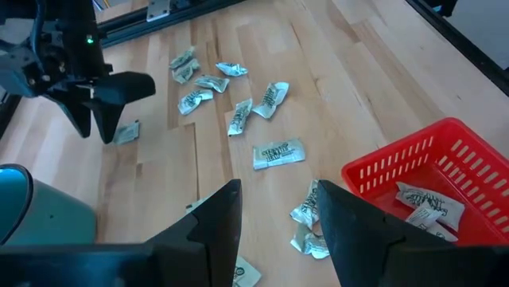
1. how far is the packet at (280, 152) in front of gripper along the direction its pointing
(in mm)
184 mm
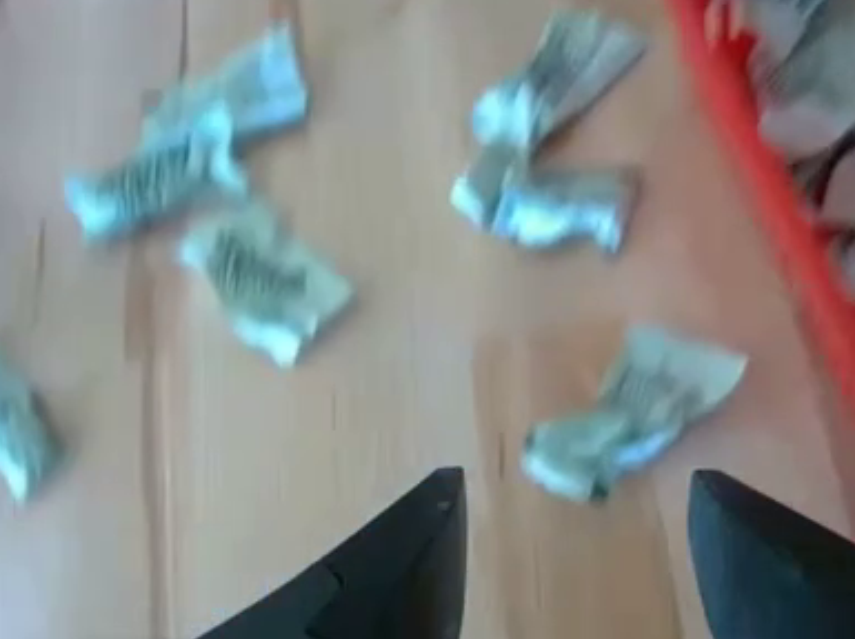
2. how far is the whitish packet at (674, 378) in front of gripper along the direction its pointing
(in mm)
75 mm
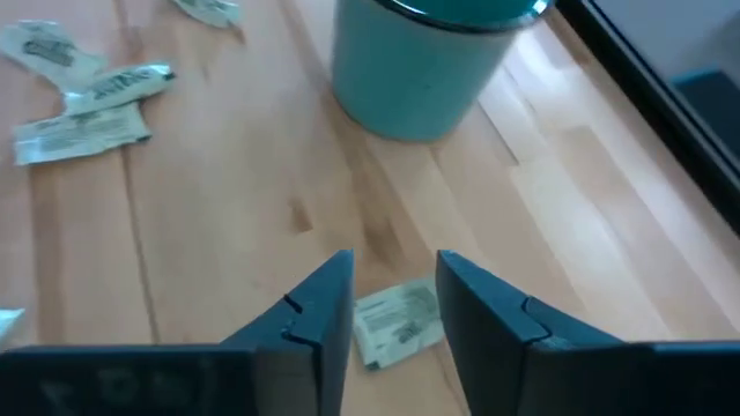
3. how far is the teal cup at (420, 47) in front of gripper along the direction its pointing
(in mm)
89 mm
